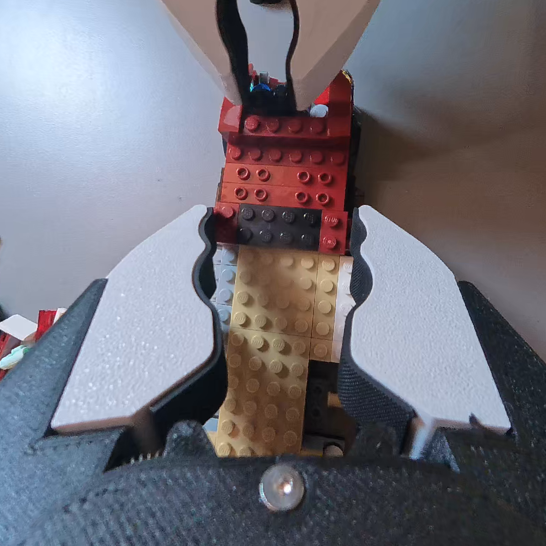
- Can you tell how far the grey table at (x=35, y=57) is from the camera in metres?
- About 0.192 metres.
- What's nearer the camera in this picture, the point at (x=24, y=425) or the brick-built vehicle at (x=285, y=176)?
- The point at (x=24, y=425).
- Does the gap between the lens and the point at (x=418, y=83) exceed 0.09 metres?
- Yes.
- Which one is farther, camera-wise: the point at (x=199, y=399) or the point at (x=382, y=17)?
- The point at (x=382, y=17).
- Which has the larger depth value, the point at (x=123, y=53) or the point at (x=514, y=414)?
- The point at (x=123, y=53).
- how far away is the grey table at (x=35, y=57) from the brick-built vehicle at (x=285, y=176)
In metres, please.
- About 0.163 metres.
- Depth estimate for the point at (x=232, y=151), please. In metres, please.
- About 0.142 metres.
